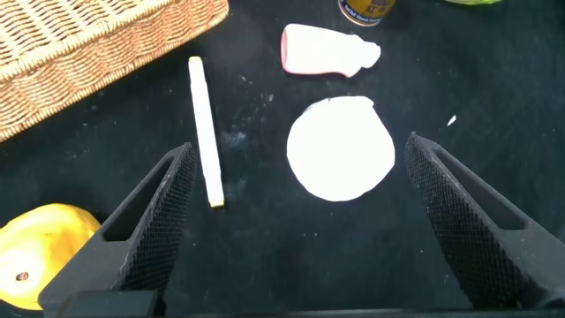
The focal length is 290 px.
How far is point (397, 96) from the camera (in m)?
0.351
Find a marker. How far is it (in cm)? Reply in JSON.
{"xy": [205, 128], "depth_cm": 27.1}
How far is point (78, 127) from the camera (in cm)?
25.6
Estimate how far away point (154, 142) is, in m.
0.268
